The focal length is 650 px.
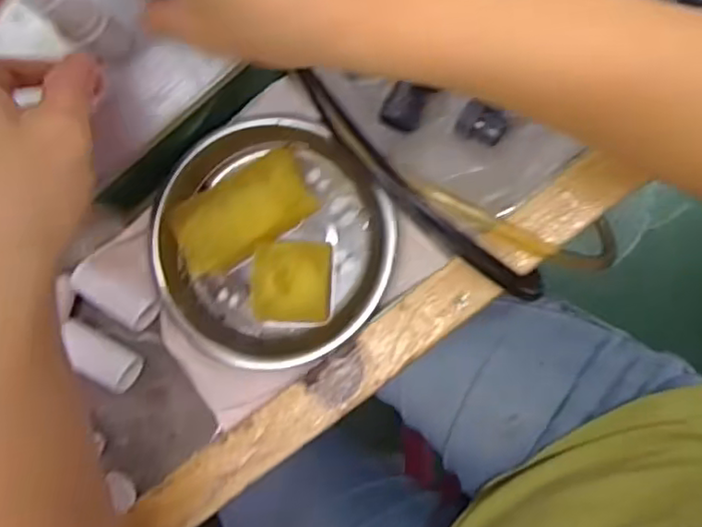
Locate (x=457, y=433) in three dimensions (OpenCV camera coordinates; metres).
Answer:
(0.076, 0.119, 0.467)

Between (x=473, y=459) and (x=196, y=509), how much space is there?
0.202m

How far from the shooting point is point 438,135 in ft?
1.151

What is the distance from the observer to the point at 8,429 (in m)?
0.271

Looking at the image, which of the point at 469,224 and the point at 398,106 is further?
the point at 398,106

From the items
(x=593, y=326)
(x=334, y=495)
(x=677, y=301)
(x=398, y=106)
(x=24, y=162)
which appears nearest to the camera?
(x=24, y=162)

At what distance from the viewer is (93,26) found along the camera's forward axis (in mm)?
310

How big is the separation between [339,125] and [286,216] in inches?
2.34

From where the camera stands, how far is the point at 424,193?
31.3 cm

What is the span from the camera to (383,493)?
0.536m

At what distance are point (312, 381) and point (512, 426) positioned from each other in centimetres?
17.1

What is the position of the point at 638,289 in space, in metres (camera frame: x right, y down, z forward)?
(0.420, 0.037, 0.920)

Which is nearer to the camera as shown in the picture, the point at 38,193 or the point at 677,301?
the point at 38,193

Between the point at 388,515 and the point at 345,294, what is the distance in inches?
9.37

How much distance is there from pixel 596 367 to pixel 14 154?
0.357 m

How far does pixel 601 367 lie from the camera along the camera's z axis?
428mm

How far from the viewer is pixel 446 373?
1.499 feet

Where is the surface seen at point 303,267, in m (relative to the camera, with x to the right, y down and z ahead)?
(-0.025, 0.001, 0.355)

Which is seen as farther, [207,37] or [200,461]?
[200,461]

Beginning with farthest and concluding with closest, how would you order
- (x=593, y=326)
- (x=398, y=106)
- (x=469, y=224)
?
1. (x=593, y=326)
2. (x=398, y=106)
3. (x=469, y=224)

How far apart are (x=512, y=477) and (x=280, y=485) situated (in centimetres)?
20.3

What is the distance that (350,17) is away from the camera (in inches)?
9.57

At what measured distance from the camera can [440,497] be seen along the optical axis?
20.34 inches
